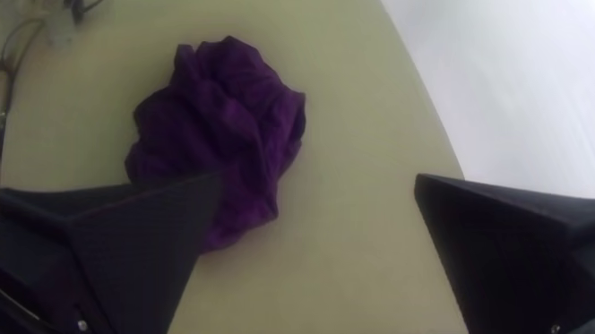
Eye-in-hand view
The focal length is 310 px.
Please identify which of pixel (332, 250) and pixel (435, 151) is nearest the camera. Pixel (332, 250).
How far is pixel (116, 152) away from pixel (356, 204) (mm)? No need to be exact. 337 millimetres.
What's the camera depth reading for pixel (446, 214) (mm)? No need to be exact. 85 millimetres.
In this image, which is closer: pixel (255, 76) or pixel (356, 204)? Pixel (255, 76).
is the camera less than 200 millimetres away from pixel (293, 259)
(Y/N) N.
